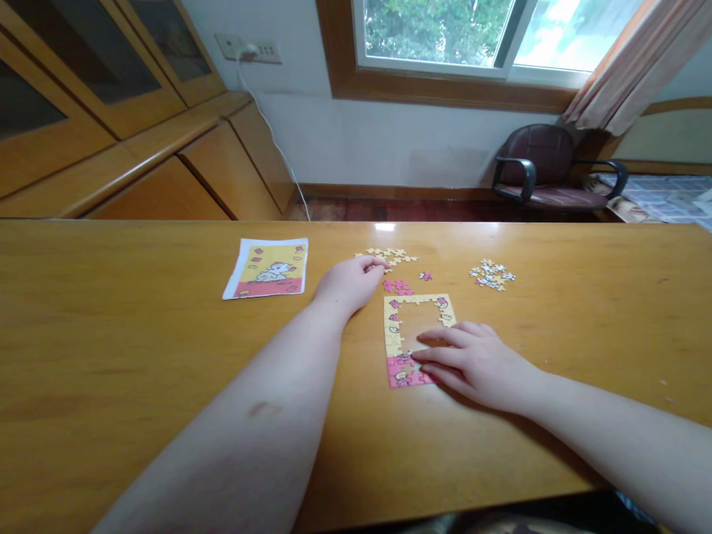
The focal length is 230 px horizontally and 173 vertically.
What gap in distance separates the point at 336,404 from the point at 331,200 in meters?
1.830

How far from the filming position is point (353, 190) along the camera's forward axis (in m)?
1.839

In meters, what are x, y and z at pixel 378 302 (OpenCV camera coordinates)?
(0.035, 0.069, 0.345)

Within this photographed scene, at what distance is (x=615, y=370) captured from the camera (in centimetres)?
23.4

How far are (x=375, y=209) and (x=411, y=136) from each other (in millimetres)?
636

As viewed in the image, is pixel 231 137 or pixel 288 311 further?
pixel 231 137

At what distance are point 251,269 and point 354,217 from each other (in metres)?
1.373

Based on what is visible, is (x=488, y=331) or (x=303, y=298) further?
(x=303, y=298)

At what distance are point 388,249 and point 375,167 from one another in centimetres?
141.2

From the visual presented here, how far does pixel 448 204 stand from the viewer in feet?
5.559

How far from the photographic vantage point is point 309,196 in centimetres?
191.4

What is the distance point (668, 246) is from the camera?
37.0 centimetres

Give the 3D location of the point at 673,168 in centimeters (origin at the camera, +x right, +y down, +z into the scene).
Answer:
(208.9, -88.6, 111.0)

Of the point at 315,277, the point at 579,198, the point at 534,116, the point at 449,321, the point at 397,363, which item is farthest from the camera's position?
the point at 534,116

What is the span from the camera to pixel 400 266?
392mm

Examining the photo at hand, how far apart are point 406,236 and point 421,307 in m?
0.200

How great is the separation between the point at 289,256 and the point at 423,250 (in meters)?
0.235

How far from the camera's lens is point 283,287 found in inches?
15.07

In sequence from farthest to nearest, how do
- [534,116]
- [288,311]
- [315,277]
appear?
[534,116] → [315,277] → [288,311]

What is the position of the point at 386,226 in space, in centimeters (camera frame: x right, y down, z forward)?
(6.4, -11.0, 47.5)

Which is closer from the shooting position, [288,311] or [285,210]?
[288,311]

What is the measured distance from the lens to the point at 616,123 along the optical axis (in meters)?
0.988

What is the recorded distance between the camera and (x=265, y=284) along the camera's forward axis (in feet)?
1.287
